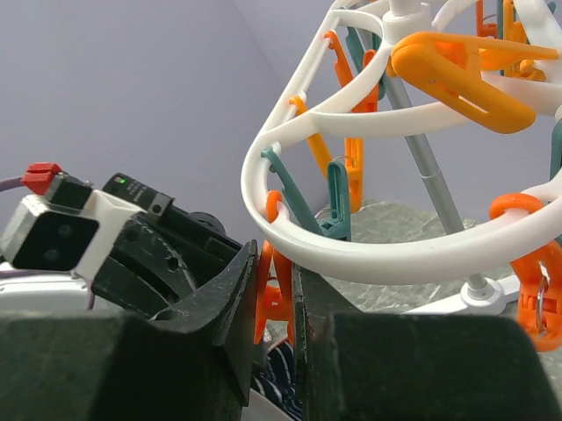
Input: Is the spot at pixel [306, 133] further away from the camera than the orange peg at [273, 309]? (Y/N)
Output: Y
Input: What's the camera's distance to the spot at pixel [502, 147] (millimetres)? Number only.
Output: 539
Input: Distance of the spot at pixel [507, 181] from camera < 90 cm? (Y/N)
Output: Y
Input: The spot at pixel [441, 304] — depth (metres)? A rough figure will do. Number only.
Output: 0.56
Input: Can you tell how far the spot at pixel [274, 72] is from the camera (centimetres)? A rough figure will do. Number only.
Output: 91
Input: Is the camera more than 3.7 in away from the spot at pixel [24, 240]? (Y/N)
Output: Y
